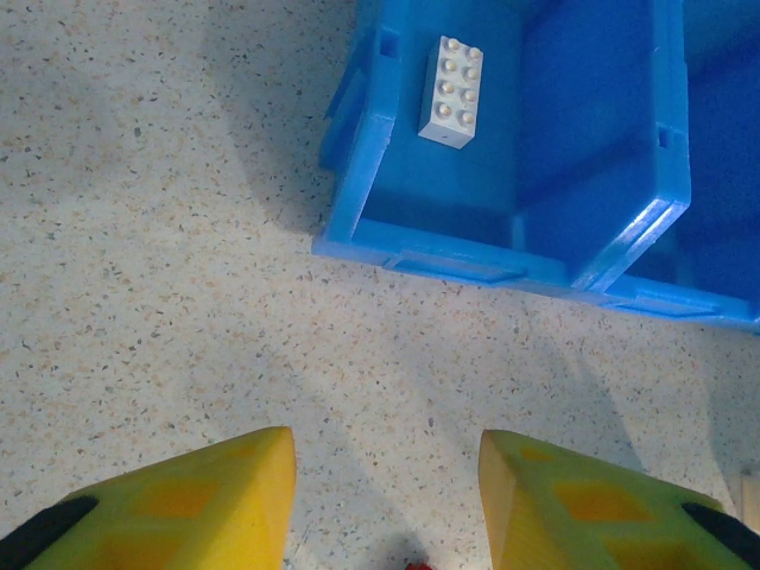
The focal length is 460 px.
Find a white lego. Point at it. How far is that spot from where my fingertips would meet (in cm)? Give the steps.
Where the fingertips would meet: at (386, 454), depth ≈ 9.3 cm
White lego: at (455, 64), depth ≈ 29.4 cm
Ahead = object depth − fingertip depth = 29.4 − 9.3 = 20.1 cm
Right of the fingertips ≈ 4.7 cm
Down from the fingertips ≈ -17.5 cm
Total distance = √(ahead² + right² + down²) = √(20.1² + 4.7² + (-17.5)²) = 27.1 cm
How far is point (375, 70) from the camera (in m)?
0.17
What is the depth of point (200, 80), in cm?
26.3
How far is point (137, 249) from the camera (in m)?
0.24
